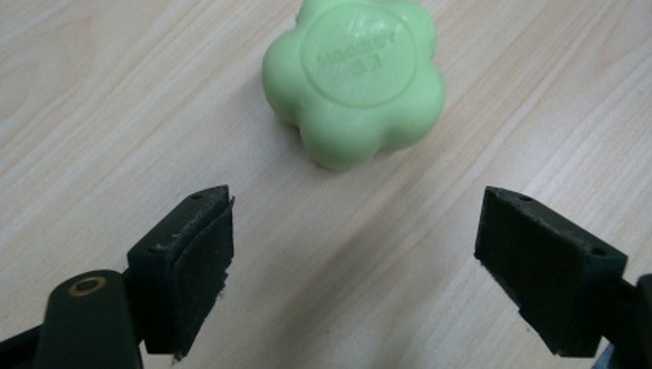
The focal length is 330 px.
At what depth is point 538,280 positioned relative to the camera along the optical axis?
0.073m

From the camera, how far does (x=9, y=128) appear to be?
141 mm

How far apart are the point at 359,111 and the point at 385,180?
41 millimetres

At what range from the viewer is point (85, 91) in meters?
0.144

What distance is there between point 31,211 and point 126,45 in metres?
0.081

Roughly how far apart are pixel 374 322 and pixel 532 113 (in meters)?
0.112

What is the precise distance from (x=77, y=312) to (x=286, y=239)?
0.272 ft

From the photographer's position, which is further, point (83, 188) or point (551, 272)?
point (83, 188)

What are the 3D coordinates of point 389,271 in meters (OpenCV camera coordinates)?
(0.025, 0.034, 0.133)

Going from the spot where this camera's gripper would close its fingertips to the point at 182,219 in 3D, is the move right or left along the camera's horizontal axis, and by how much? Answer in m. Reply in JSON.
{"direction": "left", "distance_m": 0.042}

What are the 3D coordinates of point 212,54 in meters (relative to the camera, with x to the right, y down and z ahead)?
(-0.050, -0.058, 0.148)

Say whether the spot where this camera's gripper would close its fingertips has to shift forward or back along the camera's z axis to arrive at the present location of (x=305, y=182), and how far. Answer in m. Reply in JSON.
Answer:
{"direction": "forward", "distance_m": 0.025}

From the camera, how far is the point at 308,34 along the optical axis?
0.365 feet

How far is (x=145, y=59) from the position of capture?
147mm

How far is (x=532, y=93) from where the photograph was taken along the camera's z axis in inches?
5.78

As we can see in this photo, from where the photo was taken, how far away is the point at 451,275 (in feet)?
0.436

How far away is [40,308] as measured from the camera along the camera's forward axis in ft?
0.422

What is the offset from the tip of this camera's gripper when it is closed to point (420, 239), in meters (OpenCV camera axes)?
(0.029, 0.015, 0.022)

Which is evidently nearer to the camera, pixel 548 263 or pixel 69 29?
pixel 548 263

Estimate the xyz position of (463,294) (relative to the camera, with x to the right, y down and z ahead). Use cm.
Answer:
(5.4, 4.3, 13.2)

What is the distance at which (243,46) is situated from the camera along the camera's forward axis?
149 mm

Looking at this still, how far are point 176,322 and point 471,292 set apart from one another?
0.111 meters

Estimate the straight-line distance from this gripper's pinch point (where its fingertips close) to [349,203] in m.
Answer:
0.024

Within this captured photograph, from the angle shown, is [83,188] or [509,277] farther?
[83,188]

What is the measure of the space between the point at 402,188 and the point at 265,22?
9.7 centimetres
